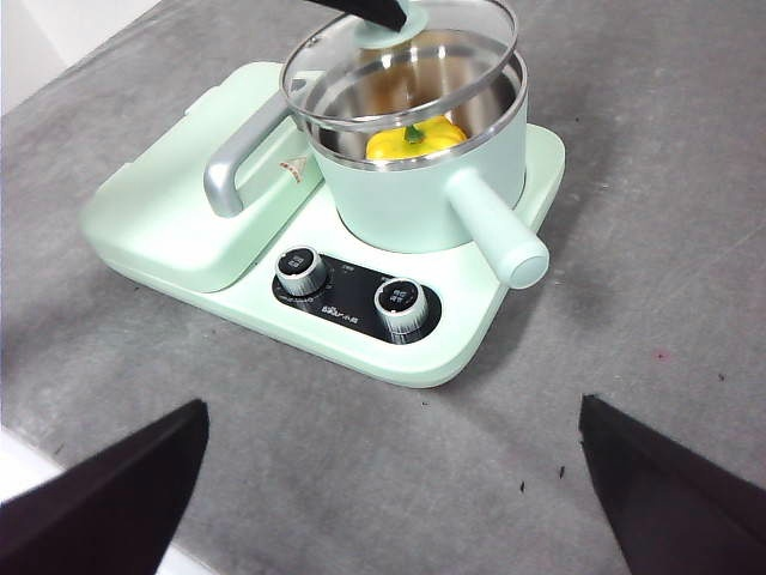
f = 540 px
So the gripper's too close to the hovering lid @ (401, 61) — which way should it move in the image, up or down? Return JSON.
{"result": "down"}
Relative to the steamer @ (413, 192), how far left/right, up/down and forward/back is the hovering lid @ (401, 61), using the camera's directions? Answer in cm. Use signs: + is right and up and forward. Return JSON.
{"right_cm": -0.8, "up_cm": 8.3, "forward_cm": -0.1}
